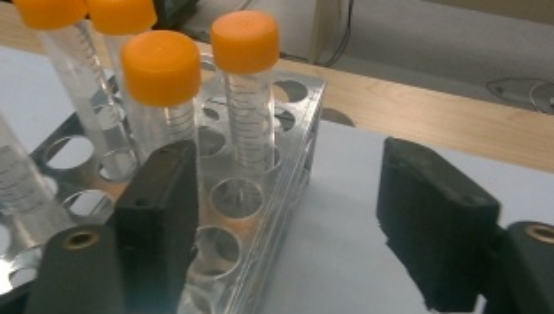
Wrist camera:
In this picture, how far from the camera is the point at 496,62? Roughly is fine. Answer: 170 centimetres
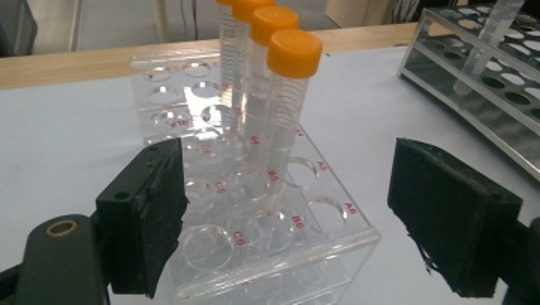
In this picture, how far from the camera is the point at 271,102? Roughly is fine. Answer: 14 centimetres
